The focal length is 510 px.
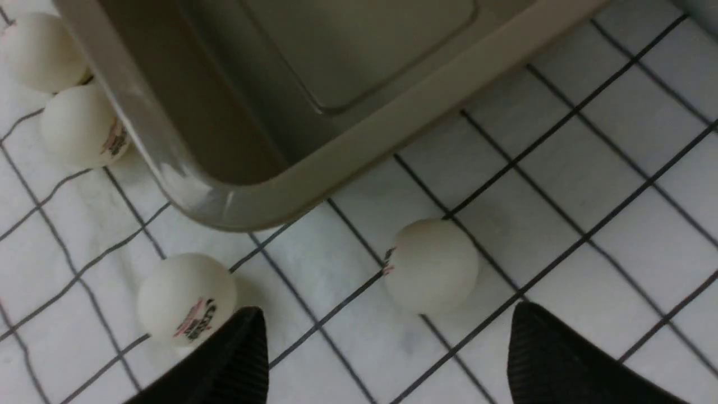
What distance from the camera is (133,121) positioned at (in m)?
0.17

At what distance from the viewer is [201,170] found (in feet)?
0.54

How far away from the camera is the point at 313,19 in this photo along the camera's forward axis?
0.905 feet

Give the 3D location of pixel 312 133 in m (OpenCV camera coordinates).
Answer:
(-0.029, -0.039, 0.258)

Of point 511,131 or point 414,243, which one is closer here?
point 414,243

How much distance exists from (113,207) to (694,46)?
0.985 feet

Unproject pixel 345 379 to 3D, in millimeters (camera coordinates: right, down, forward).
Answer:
(-11, 75, 227)

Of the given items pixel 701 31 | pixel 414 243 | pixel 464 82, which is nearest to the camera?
pixel 464 82

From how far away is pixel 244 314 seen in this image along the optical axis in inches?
4.32

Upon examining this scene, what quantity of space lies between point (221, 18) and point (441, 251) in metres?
0.18

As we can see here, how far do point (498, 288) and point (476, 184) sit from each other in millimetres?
50

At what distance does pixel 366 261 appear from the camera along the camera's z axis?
0.24 meters

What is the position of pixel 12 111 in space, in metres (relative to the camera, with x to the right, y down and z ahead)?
(-0.199, -0.055, 0.283)

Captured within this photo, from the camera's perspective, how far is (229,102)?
253mm

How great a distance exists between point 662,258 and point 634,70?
92 mm

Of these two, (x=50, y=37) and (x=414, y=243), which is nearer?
(x=414, y=243)

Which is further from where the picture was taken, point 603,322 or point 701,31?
point 701,31

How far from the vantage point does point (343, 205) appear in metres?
0.25

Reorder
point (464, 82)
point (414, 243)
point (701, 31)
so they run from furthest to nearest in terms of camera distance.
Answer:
1. point (701, 31)
2. point (414, 243)
3. point (464, 82)

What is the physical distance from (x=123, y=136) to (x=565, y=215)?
21.6 centimetres

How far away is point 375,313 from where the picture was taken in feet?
0.76

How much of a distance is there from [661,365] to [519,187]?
9.6cm

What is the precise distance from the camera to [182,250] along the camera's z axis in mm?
250
